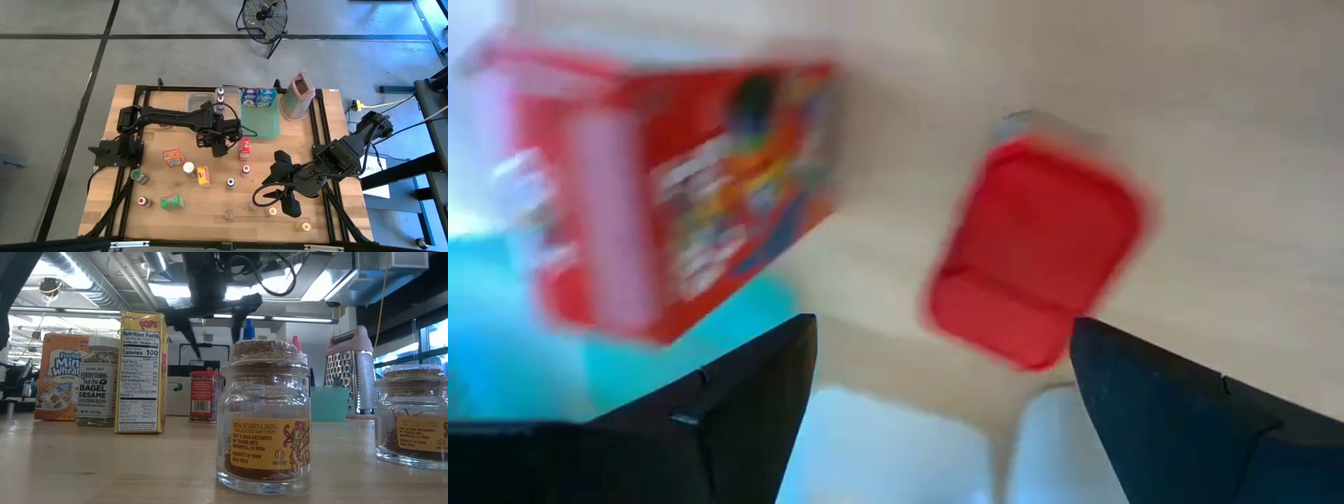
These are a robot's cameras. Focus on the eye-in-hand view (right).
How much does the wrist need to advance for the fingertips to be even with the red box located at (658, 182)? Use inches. 0.5 inches
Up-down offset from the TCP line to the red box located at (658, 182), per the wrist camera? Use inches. 1.4 inches up
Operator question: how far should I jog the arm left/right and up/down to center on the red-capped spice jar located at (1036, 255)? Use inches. 1.1 inches right and 0.5 inches up
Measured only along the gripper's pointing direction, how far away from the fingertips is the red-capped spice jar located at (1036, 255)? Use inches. 0.9 inches
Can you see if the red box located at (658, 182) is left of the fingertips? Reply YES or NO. YES
